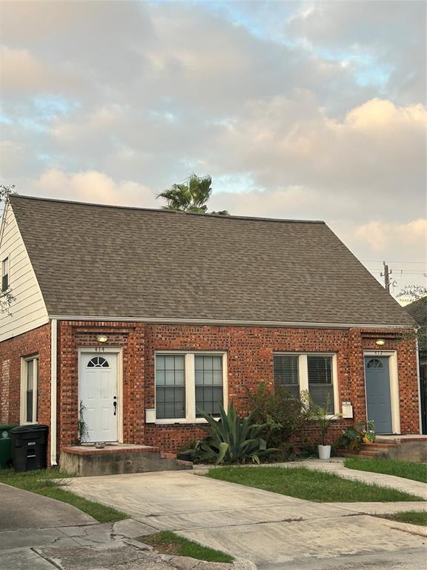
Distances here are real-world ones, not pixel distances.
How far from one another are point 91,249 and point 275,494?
919cm

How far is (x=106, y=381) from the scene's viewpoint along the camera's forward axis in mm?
17219

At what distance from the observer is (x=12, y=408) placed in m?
19.7

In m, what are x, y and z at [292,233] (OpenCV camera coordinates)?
(2.47, -1.61, 23.44)

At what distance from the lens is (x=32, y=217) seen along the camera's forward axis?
1964 cm

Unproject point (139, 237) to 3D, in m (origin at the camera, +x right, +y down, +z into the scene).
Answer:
(-2.03, -1.29, 20.61)

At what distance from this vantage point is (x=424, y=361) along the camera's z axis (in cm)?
2477

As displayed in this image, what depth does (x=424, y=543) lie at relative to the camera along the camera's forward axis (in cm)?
898

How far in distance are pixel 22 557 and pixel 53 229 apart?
12412mm

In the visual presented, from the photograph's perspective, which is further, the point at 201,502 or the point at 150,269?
the point at 150,269

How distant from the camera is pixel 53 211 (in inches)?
798

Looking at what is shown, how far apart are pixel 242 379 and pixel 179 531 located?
30.5ft

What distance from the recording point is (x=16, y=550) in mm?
8375

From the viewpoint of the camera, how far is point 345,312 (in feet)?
66.3

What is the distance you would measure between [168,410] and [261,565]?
33.1 ft

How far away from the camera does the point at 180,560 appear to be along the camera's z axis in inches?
313

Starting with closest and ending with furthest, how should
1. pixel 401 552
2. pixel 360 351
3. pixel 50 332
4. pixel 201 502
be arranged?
pixel 401 552, pixel 201 502, pixel 50 332, pixel 360 351

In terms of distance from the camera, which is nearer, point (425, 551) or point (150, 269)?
point (425, 551)

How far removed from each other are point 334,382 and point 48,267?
7895mm

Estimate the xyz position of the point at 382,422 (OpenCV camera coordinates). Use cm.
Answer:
(451, 368, 2006)

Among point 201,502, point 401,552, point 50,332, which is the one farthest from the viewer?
point 50,332

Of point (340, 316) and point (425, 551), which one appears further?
point (340, 316)

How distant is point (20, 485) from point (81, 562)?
6.24 meters
